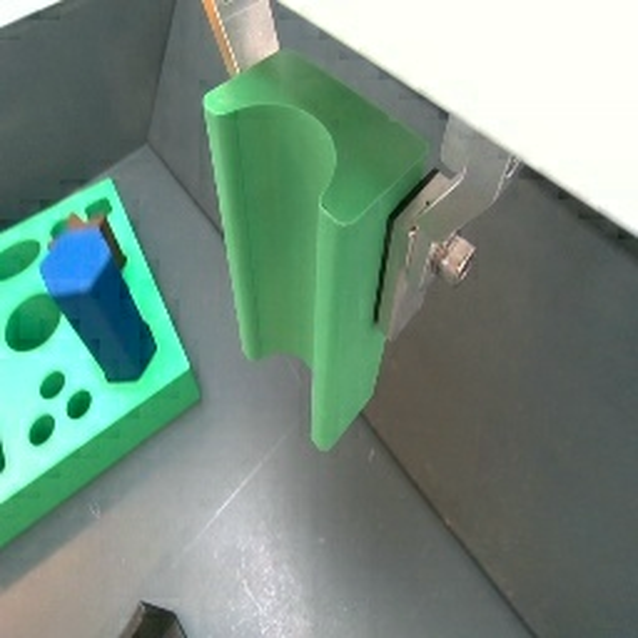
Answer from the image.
In this picture, how far from the camera is the surface at 462,454 (millimeters)? Return JSON.
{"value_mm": 328}

I want to know how far the surface at 160,596 is from the camera. [millimeters] Return JSON.
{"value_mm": 320}

What's the camera's distance to the surface at 537,342 (millimeters)? Return JSON.
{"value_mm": 292}

distance from camera to the surface at 404,370 (millimeters)? Return JSON.
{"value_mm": 353}

How much distance separates the camera from the surface at 225,492 (millimeters)? Return JSON.
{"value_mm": 356}

Tell me how far it is between the surface at 225,492 and the surface at 462,454. [millimeters] Return JSON.
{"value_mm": 211}

